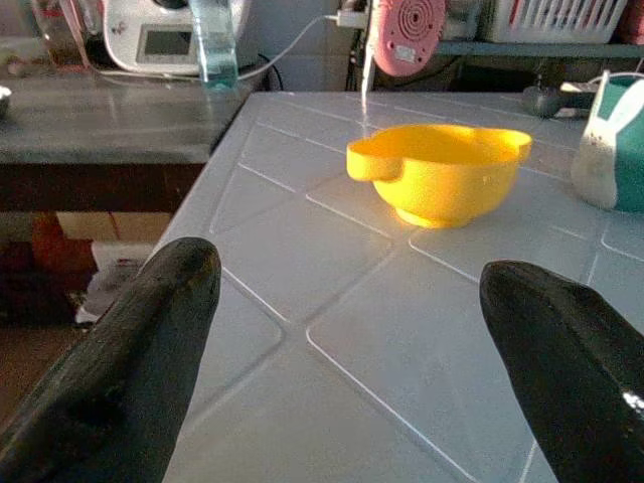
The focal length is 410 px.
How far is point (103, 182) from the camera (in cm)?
48.3
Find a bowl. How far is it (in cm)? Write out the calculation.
Location: (443, 171)
Edges: (349, 176), (515, 176)
Span in the image = 515 - 349 = 166 px
True span ≈ 10.9 cm
Depth = focal length × true span / span in the image = 410 × 10.9 / 166 = 26.9 cm
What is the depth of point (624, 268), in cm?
25.6
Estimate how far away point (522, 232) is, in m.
0.293
